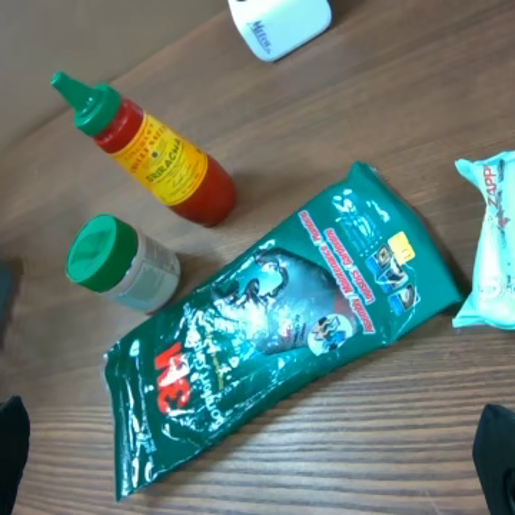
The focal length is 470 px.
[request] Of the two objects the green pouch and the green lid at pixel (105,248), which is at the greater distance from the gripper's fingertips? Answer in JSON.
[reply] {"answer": "green lid"}
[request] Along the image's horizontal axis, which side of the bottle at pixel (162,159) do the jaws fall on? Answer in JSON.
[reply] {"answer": "right"}
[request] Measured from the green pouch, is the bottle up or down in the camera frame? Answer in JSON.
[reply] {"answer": "up"}
